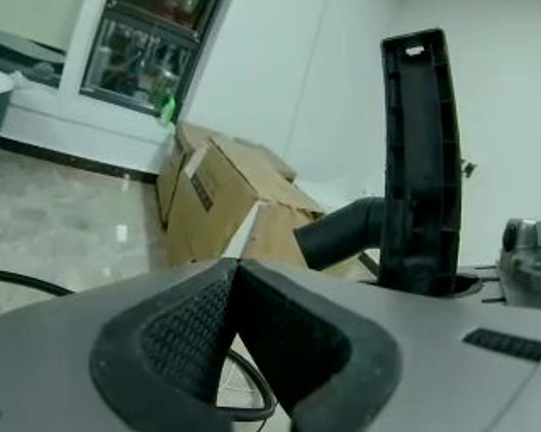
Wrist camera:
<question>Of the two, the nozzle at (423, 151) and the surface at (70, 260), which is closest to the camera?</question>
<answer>nozzle at (423, 151)</answer>
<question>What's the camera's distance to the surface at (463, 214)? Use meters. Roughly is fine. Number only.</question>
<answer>1.6</answer>
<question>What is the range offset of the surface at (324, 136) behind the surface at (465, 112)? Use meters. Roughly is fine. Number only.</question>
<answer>0.7</answer>
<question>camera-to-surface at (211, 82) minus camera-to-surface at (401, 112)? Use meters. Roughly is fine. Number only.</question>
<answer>1.3</answer>
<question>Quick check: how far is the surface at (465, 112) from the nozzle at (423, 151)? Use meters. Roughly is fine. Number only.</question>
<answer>2.0</answer>
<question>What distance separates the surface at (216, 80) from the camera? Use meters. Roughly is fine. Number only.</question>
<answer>1.5</answer>
